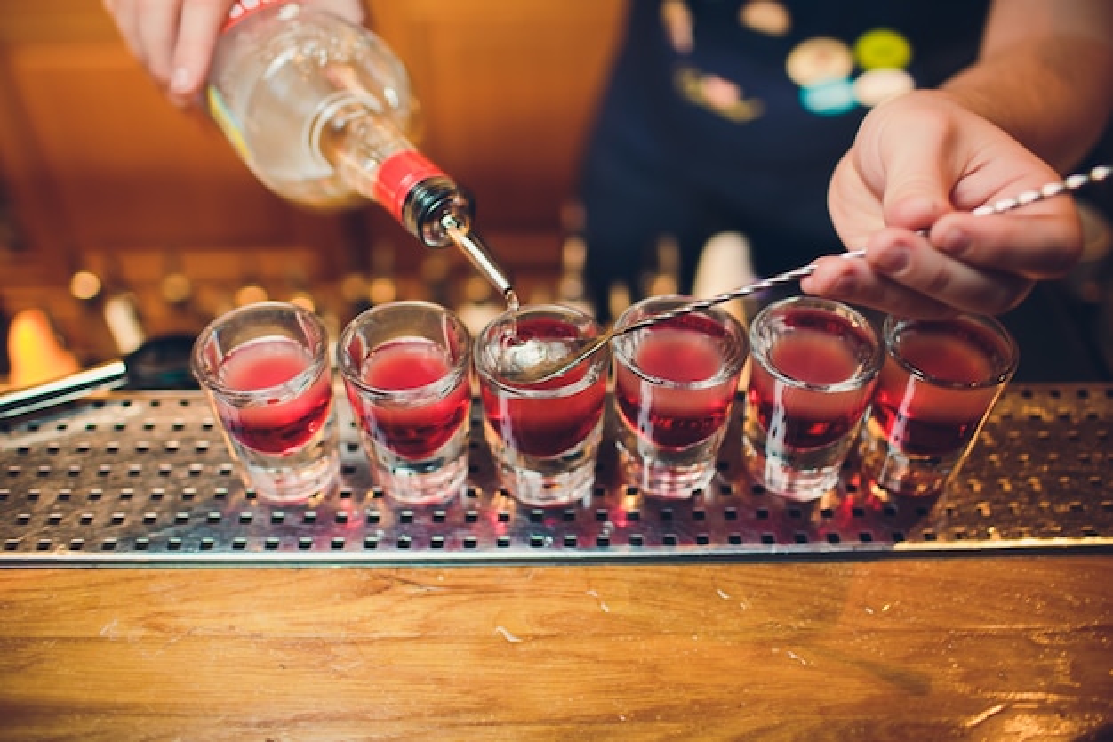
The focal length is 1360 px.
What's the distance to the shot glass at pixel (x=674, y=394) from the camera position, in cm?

Around 45.4 centimetres

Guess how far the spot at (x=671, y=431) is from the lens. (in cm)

Around 47.1 centimetres

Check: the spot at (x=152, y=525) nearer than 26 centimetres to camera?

No

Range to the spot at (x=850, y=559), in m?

Around 0.476 metres

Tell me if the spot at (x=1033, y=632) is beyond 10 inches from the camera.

Yes

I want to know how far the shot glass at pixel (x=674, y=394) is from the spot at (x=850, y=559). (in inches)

Around 3.5 inches

